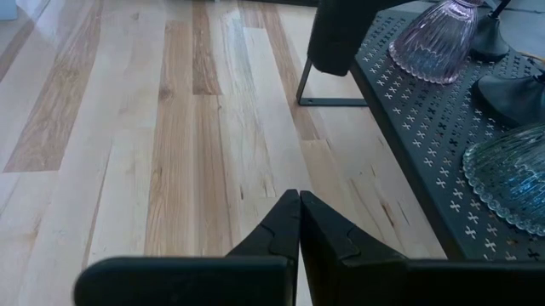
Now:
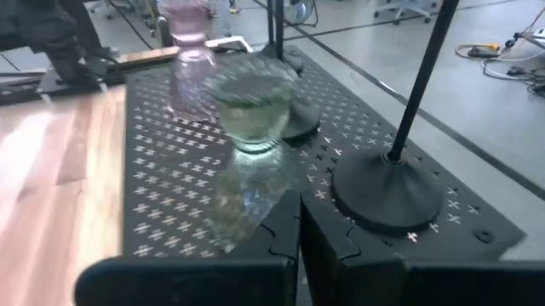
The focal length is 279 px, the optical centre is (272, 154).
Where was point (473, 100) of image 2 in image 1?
hidden
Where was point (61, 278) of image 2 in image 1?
[225, 190]
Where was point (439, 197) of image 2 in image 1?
out of view
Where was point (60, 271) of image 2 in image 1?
[222, 183]
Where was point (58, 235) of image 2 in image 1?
[209, 146]
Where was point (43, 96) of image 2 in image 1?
out of view
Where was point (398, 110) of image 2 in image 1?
hidden
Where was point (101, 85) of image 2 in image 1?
out of view
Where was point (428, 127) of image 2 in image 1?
hidden
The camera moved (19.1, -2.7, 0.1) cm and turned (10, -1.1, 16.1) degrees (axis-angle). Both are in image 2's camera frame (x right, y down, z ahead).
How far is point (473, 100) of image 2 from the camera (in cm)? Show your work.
Match in image 1: hidden, so can't triangulate
Depth by eye ≈ 206.7 cm
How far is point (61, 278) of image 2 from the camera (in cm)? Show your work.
Match in image 1: (225, 190)
Lens distortion: small
Without the rotation = (225, 190) rotated by (-10, 1.1, -16.1) degrees = (248, 252)
Parallax in x = 248 - 61 = 187 px
Pixels from centre = 248 - 272 = -24 px
Depth = (focal length * move right - pixels from centre * move ahead) / parallax = (279 * 19.1 - (-24) * 0.1) / 187 = (5328.9 - (-2.4)) / 187 = 5331.3 / 187 = 28.5 cm
